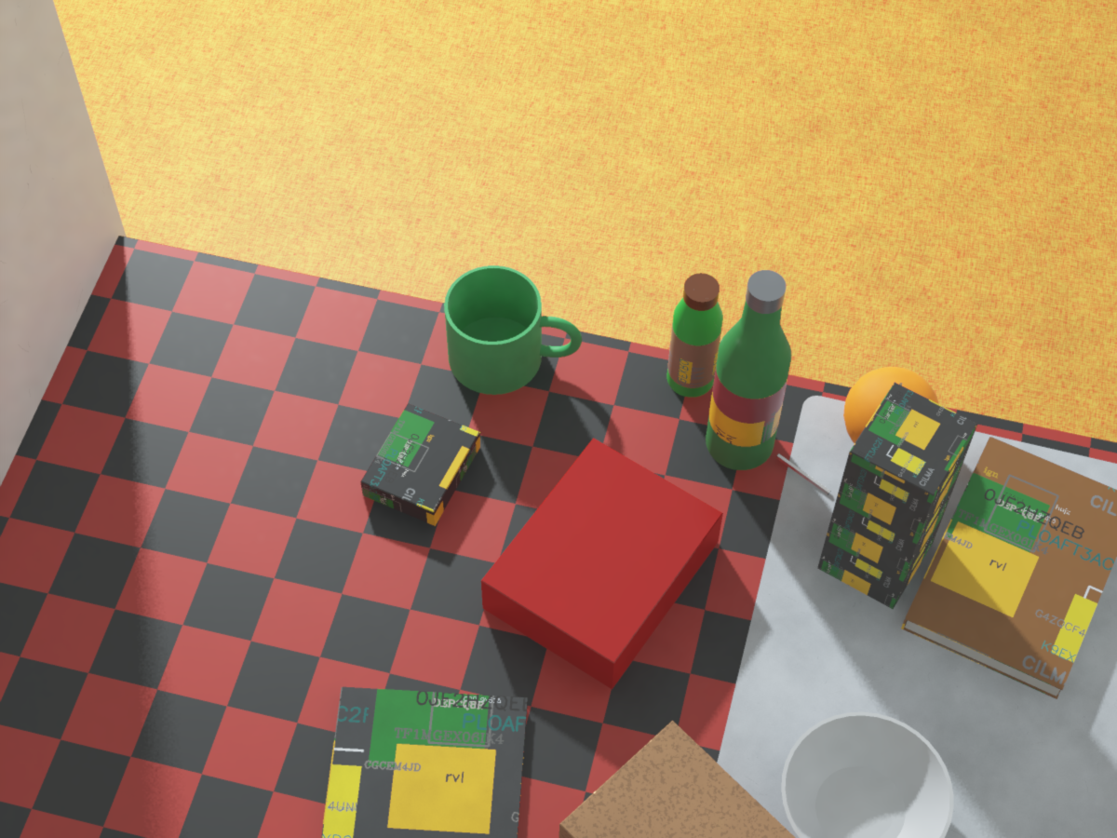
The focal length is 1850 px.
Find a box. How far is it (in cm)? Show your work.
Position in the image: (421, 464)
Endpoints: (395, 508), (445, 419)
Size in the image = sqrt((445 - 395)**2 + (508 - 419)**2) = 102 px
Real size ~ 9.1 cm
Depth = focal length * real size / size in the image = 1850 * 9.1 / 102 = 165.0 cm
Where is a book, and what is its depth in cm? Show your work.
Position in the image: (1019, 568)
Endpoints: (945, 530), (1099, 600)
Size in the image = sqrt((1099 - 945)**2 + (600 - 530)**2) = 169 px
Real size ~ 13.6 cm
Depth = focal length * real size / size in the image = 1850 * 13.6 / 169 = 148.9 cm
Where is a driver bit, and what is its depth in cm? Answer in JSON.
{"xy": [803, 474], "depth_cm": 160.1}
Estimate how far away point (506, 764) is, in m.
1.45
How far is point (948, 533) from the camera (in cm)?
155.5
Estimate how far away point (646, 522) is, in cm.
152.2
